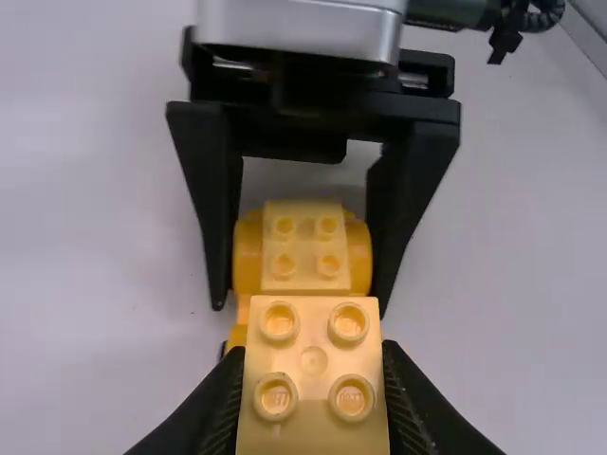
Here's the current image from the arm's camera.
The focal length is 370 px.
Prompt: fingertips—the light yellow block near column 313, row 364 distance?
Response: 1.4 centimetres

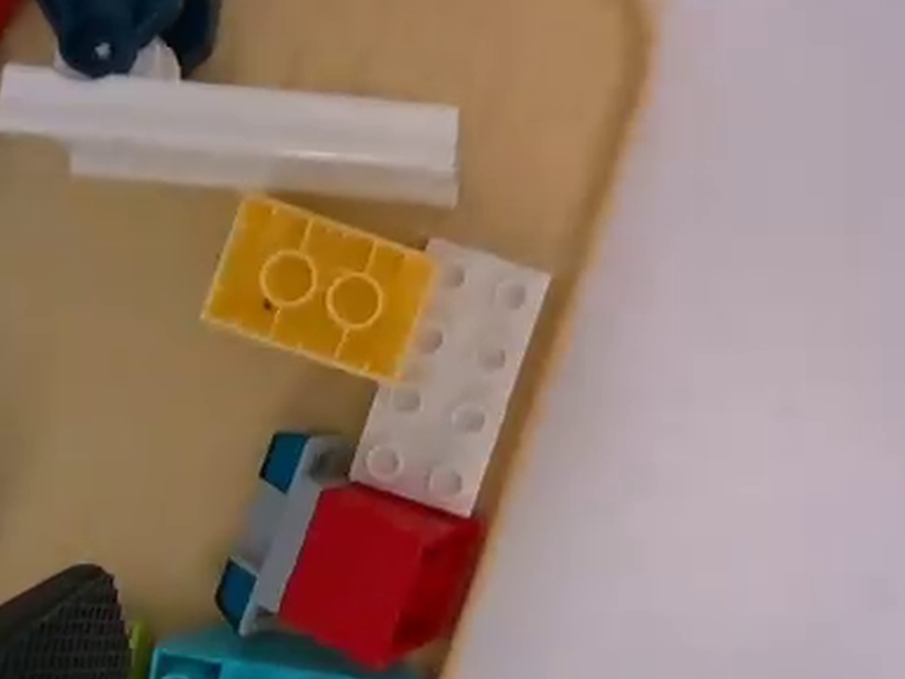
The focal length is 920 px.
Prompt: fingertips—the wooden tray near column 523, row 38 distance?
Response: 17.7 centimetres

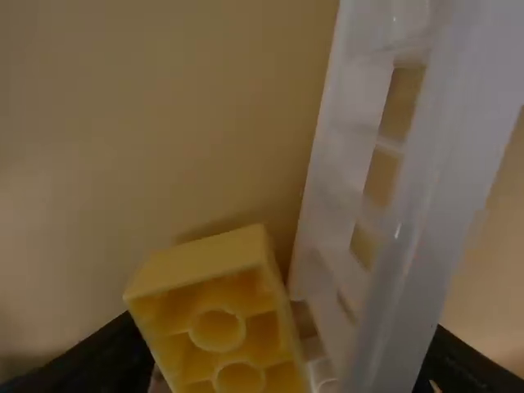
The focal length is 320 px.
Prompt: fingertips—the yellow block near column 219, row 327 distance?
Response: 2.8 centimetres

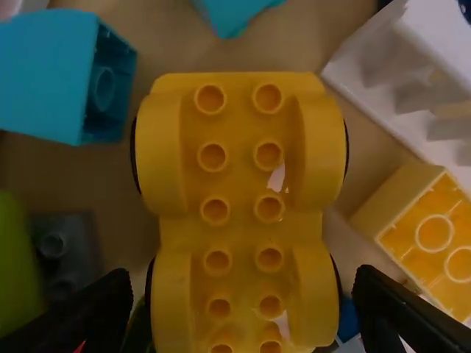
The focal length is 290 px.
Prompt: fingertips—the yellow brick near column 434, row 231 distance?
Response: 6.7 centimetres

